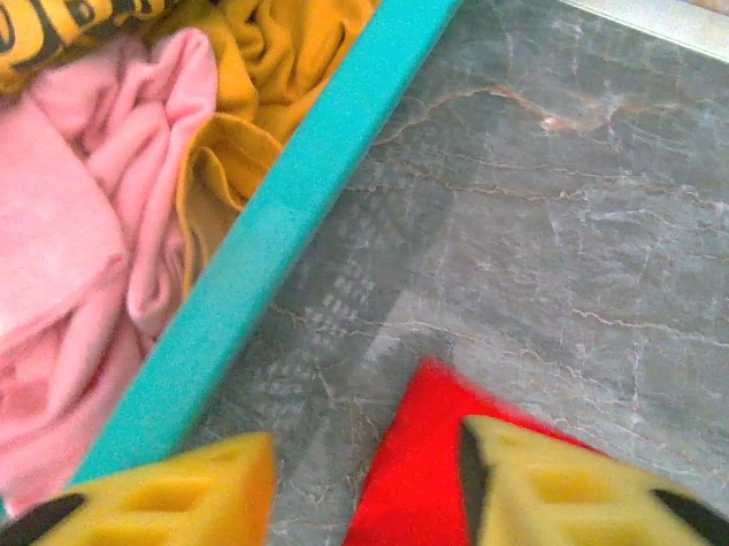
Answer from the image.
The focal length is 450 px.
How far is the spot at (724,315) from the spot at (28,189) in cm? Tell me briefly. Answer: Best guess: 23.1 cm.
What is the Euclidean distance between the spot at (247,179) and the spot at (592,341) in cm? Tell me briefly. Answer: Roughly 13.8 cm in a straight line.
Between the spot at (277,20) and the spot at (555,400), what's the distance in cm? Tell me briefly. Answer: 17.7 cm
I want to know how far the spot at (555,400) is from the camera. Report lengths in cm. Answer in a sentence. Answer: That's 16.8 cm.
Determine whether the spot at (247,179) is positioned at a distance of less than 9 cm from the camera. Answer: No.
Give me the depth of the spot at (277,20). Report lengths in cm. Tell me briefly. Answer: 17.0 cm or so.
Depth-wise, the spot at (724,315) or the spot at (28,189): which comes first? Answer in a sentence. Answer: The nearer one is the spot at (28,189).
